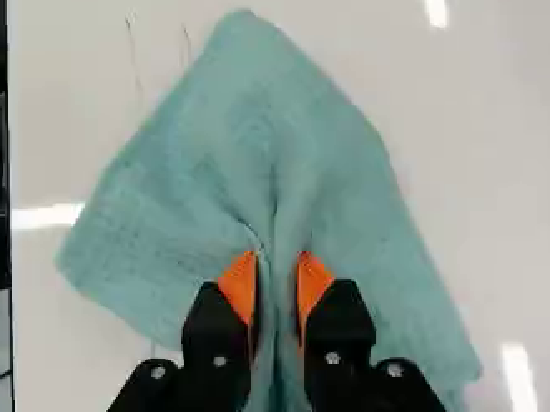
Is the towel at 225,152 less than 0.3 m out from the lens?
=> Yes
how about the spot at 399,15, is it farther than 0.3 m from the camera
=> No
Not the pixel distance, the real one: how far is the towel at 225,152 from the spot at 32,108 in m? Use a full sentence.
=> From the towel at 225,152 to the spot at 32,108 it is 0.134 m.
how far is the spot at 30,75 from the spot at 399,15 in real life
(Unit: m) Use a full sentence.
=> The 3D distance between the spot at 399,15 and the spot at 30,75 comes to 0.233 m.
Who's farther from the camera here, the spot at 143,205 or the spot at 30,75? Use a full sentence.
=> Between the spot at 143,205 and the spot at 30,75, the more distant from the lens is the spot at 30,75.
